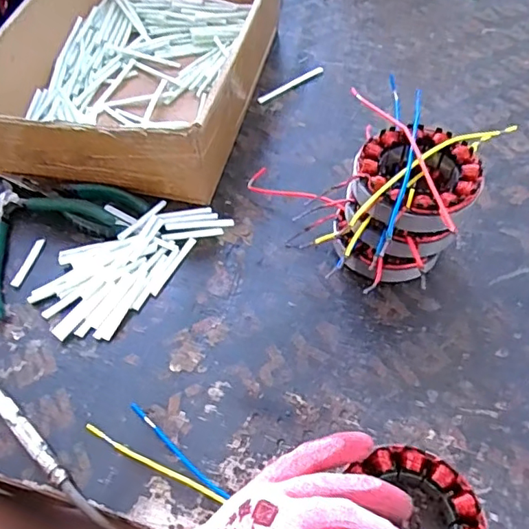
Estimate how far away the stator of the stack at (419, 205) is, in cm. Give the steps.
Opposite edges: (351, 179), (484, 179)
True span: about 9.4 cm
Span in pixels = 484 - 351 = 133 px
Focal length: about 520 px
Depth = focal length * true span / span in pixels = 520 * 9.4 / 133 = 36.8 cm
